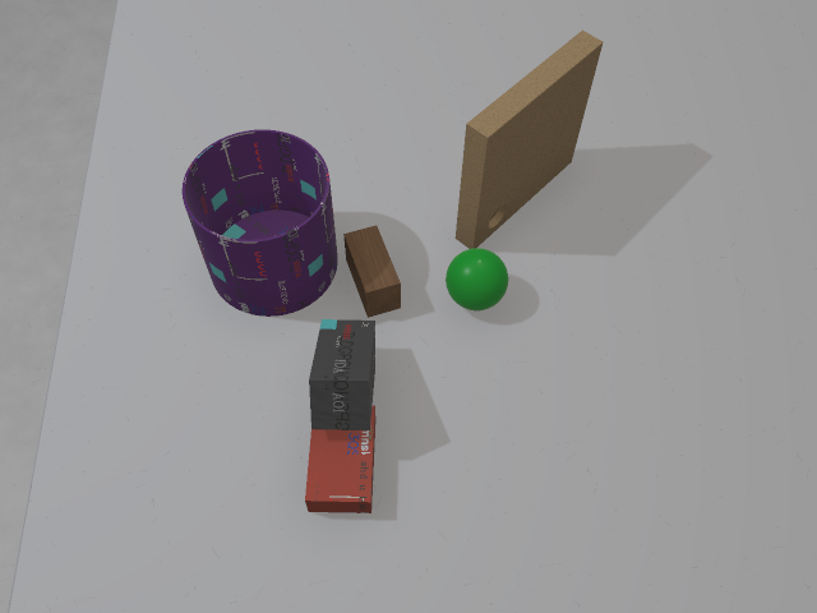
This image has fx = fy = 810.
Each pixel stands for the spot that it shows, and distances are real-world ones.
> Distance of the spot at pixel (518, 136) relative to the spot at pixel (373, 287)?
18 centimeters
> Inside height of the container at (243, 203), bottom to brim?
11 centimeters
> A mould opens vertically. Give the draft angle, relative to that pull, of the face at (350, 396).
29 deg
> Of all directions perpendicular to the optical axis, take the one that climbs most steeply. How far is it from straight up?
58 deg
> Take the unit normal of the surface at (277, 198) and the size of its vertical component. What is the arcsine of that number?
0 deg
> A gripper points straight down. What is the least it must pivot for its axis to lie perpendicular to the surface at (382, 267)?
0 deg
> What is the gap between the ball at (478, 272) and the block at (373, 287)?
4 centimeters
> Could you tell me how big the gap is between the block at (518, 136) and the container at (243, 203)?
12 centimeters
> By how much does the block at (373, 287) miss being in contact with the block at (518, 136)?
8 centimeters
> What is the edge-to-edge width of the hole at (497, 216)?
3 centimeters
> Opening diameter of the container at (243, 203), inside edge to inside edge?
12 centimeters
